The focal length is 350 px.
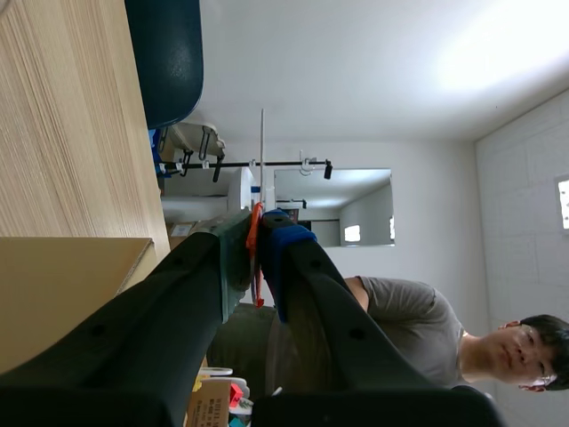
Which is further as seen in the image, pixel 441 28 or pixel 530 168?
pixel 530 168

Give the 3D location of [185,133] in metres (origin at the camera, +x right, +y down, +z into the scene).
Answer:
(-0.635, -0.470, 2.107)

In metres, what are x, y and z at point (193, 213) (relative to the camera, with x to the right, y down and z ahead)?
(-0.643, 0.018, 2.315)

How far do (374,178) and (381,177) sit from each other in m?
0.053

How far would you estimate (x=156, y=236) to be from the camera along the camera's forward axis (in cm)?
51.5

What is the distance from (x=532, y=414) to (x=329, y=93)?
2.273 m

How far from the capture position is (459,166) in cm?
254.0

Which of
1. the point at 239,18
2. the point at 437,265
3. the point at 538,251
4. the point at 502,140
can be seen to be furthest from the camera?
the point at 437,265

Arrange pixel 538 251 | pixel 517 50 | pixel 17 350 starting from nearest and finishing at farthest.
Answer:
pixel 17 350
pixel 517 50
pixel 538 251

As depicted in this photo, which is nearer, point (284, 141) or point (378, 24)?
point (378, 24)

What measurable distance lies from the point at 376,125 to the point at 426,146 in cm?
53.1

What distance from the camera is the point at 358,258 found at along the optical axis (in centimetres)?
250.2

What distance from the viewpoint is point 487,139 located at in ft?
7.880

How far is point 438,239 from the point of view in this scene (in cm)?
250.0

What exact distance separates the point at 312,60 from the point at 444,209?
155.8cm

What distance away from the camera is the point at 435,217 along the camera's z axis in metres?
2.514

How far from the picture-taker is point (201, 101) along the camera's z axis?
1894 millimetres

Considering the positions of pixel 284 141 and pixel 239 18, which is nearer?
pixel 239 18

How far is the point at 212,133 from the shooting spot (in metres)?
2.028

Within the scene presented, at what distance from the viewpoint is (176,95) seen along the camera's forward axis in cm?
50.5

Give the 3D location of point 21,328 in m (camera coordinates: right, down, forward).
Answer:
(-0.111, 0.048, 0.141)

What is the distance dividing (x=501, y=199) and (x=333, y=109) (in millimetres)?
1290

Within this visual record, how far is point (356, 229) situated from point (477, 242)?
0.918 metres
